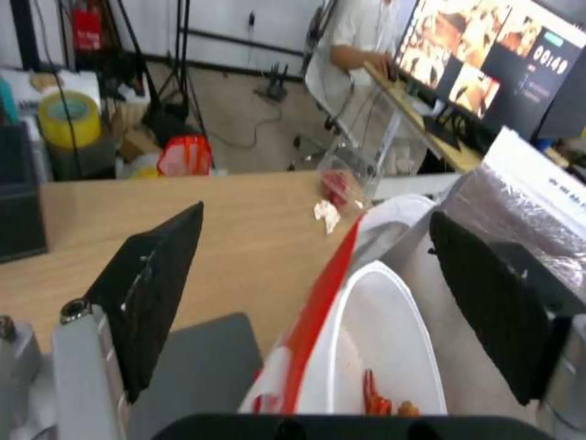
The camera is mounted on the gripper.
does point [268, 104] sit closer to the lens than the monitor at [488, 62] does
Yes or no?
No
